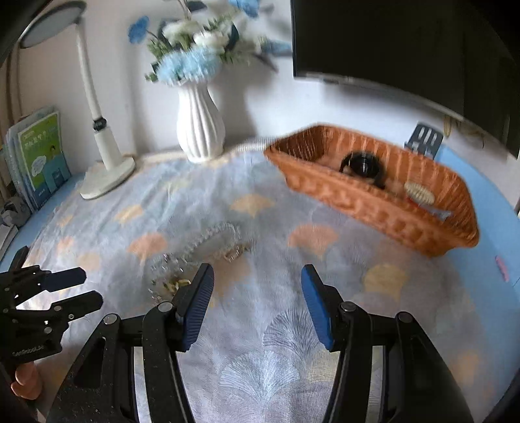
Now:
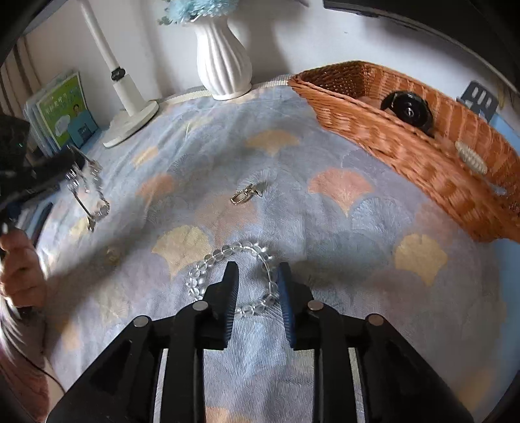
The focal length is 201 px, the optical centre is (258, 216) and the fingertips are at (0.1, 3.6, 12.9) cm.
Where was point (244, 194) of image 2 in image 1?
[235, 251]
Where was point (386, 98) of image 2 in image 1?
[344, 159]
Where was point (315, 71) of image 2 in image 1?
[285, 139]
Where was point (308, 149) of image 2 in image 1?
[282, 210]
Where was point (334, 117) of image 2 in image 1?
[302, 181]
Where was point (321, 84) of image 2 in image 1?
[289, 150]
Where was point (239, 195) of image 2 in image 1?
[231, 252]
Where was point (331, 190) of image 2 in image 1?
[306, 242]
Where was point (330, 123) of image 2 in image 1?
[298, 185]
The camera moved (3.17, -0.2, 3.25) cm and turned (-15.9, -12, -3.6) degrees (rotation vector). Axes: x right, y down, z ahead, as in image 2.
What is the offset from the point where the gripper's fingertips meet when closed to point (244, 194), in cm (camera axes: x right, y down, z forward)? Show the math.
Same point in image 1: (235, 251)
Lens distortion: small
Without the rotation = (235, 251) rotated by (15.9, 12, 3.6) degrees = (277, 194)
Disparity in x = 277 − 244 = 33 px
Pixels from centre = 277 − 258 = 19 px
Depth = (focal length × move right − pixels from centre × move ahead) / disparity = (201 × 3.17 − 19 × 3.25) / 33 = (637.17 − 61.75) / 33 = 575.42 / 33 = 17.4 cm
Right of the camera = (x − centre x) × depth / focal length = (244 − 258) × 17.4 / 201 = -1.2 cm
Down from the camera = (y − centre y) × depth / focal length = (194 − 216) × 17.4 / 201 = -1.9 cm
Offset = (right, down, depth) − fingertips = (-1.2, -1.9, 17.4) − (0.1, 3.6, 12.9) = (-1.3, -5.5, 4.5) cm
Is that point where the fingertips would close? no
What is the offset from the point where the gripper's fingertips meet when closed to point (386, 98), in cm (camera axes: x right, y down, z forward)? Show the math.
Same point in image 1: (344, 159)
Lens distortion: too large to triangulate
Estimated depth ≈ 15.7 cm
Right of the camera ≈ 13.9 cm
Down from the camera ≈ -12.9 cm
Offset = (right, down, depth) − fingertips = (13.9, -12.9, 15.7) − (0.1, 3.6, 12.9) = (13.8, -16.5, 2.8) cm
Is that point where the fingertips would close? no
